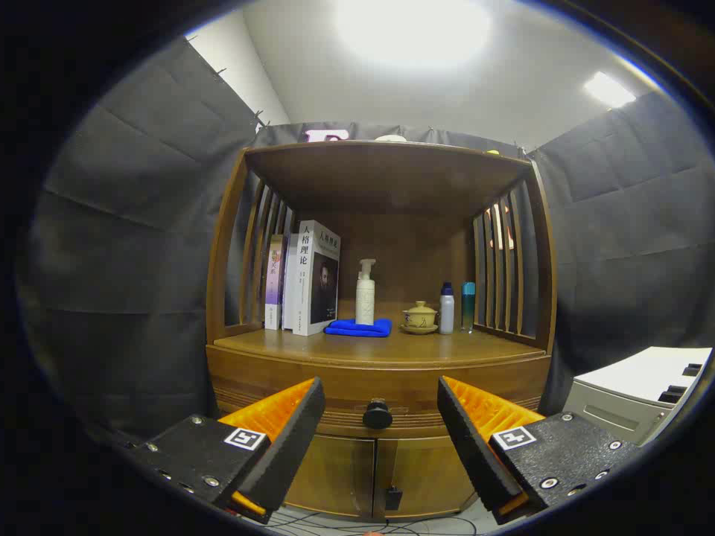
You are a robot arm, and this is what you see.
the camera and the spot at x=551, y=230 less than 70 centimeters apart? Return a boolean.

true

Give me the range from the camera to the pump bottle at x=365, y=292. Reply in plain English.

The pump bottle at x=365, y=292 has a depth from the camera of 55.8 centimeters.

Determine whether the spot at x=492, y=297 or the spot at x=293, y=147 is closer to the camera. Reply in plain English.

Comparing the spot at x=492, y=297 with the spot at x=293, y=147, the nearer to the camera is the spot at x=293, y=147.

